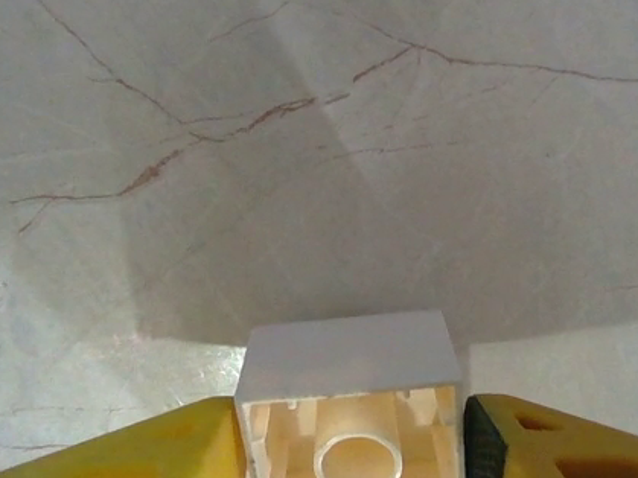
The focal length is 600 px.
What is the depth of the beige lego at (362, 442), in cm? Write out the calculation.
True span ≈ 3.0 cm
Edge pixels: (248, 448), (459, 438)
Span in pixels = √((459 − 248)² + (448 − 438)²) = 211 px
Distance = focal length × true span ÷ span in pixels = 600 × 3.0 ÷ 211 = 8.5 cm
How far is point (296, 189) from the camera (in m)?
0.10
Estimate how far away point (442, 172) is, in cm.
9.6
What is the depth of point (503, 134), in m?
0.09
